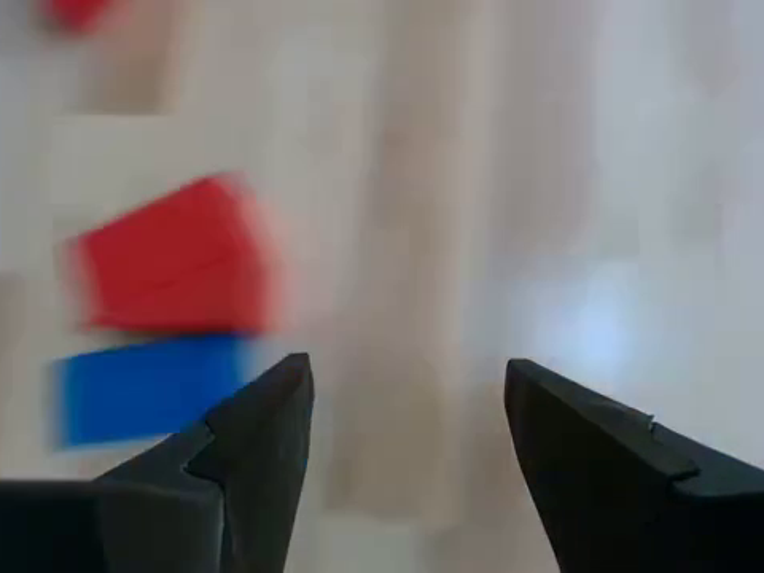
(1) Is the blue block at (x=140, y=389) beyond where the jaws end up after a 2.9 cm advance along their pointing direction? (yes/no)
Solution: yes
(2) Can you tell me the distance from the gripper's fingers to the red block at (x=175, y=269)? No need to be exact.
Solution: 0.11 m in a straight line.
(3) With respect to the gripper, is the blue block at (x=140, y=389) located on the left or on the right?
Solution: Going by the photo, left.
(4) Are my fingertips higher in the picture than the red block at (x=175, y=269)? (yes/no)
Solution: No.
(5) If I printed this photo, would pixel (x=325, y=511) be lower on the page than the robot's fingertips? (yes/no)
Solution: Yes.
